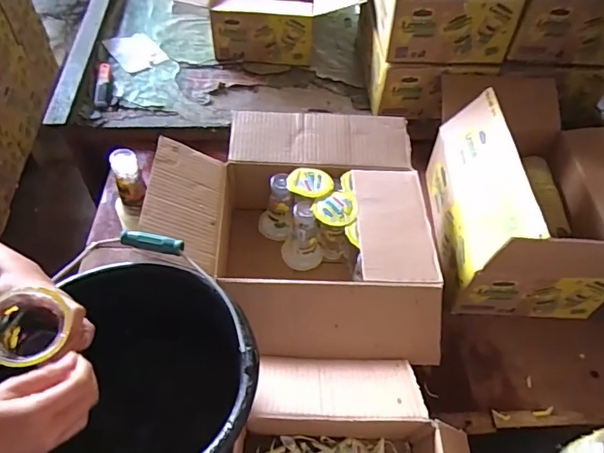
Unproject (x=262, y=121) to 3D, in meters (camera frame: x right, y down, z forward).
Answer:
(-0.072, -0.194, 0.867)

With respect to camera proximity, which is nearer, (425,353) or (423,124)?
(425,353)

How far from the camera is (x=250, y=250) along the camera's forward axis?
871mm

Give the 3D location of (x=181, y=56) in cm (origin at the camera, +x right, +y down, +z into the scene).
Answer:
(-29.1, -41.2, 113.9)

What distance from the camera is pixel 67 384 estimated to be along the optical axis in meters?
0.382

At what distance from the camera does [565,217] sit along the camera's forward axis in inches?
34.22

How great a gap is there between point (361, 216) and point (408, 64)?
0.376 m

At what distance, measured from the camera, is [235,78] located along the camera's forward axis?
3.600 ft

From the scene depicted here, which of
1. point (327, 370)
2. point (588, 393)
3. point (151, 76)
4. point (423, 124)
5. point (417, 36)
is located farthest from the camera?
point (151, 76)

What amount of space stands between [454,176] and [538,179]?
20.5 centimetres

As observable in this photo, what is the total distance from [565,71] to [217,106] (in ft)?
2.377

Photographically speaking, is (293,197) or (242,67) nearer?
(293,197)

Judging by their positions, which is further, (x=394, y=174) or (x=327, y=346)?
(x=394, y=174)

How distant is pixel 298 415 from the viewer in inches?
22.92

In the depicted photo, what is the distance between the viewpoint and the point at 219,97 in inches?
41.67

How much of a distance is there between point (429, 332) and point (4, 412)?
529 millimetres

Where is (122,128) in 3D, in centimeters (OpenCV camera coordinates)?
(-37.9, -20.7, 99.3)

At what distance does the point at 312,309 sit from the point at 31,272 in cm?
36.4

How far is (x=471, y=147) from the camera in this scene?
820 millimetres

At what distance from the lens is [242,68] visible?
1.123 m

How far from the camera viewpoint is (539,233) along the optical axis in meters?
0.652

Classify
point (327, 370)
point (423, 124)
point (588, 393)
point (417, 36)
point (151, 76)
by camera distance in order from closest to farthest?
point (327, 370) → point (588, 393) → point (417, 36) → point (423, 124) → point (151, 76)

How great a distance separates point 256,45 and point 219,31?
8.9 centimetres
